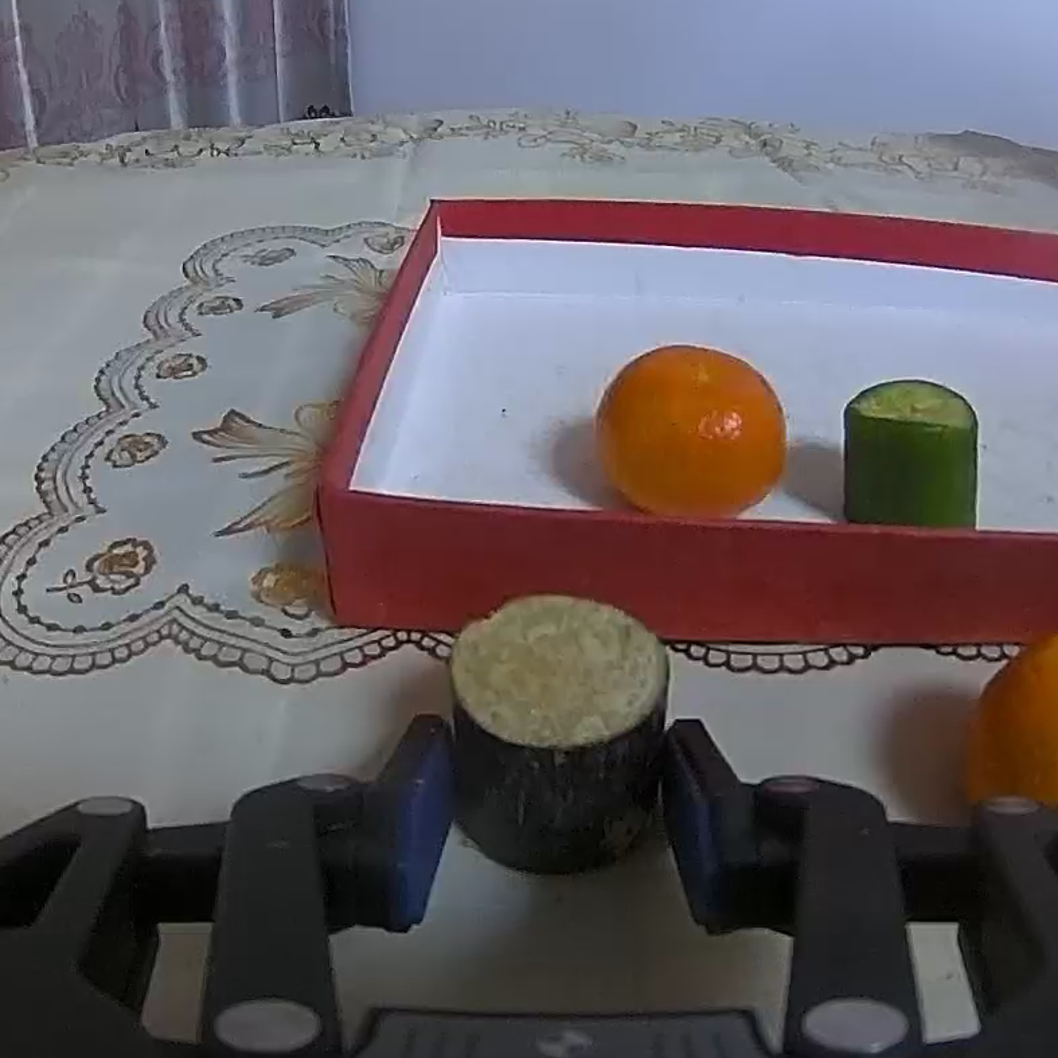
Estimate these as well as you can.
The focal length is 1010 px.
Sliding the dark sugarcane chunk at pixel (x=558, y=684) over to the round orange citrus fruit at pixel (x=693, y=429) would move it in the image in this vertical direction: up.
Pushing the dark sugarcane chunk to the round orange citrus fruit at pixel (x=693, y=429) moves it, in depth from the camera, farther
